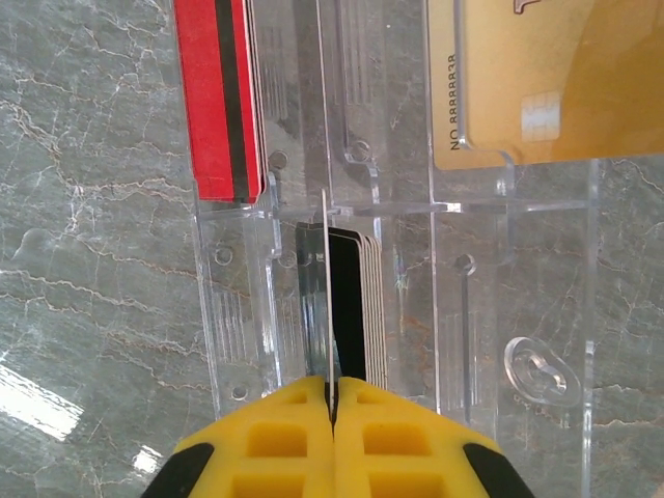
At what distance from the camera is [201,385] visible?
7.03 inches

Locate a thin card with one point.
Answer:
(330,301)

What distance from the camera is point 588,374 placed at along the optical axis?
0.228m

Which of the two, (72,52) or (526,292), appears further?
(526,292)

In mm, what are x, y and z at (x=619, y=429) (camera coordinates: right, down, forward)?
(169, 109, 239)

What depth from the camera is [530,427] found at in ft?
0.734

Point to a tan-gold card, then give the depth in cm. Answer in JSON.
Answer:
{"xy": [540, 73], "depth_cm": 9.2}

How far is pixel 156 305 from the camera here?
0.557ft

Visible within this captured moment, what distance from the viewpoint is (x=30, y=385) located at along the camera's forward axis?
0.534ft

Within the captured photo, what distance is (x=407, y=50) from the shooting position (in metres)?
0.180

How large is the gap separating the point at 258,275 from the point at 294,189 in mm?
41

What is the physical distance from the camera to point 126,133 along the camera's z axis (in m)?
0.159

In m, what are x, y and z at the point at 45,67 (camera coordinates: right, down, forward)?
(-0.108, -0.066, 0.150)

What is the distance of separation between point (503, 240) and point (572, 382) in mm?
96

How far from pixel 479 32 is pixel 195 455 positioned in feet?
0.354

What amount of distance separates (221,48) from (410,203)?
0.345 feet

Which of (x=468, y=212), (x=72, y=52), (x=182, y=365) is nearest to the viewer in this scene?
(x=72, y=52)

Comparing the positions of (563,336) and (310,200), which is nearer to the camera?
(310,200)

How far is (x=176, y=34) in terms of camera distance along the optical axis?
0.157 m
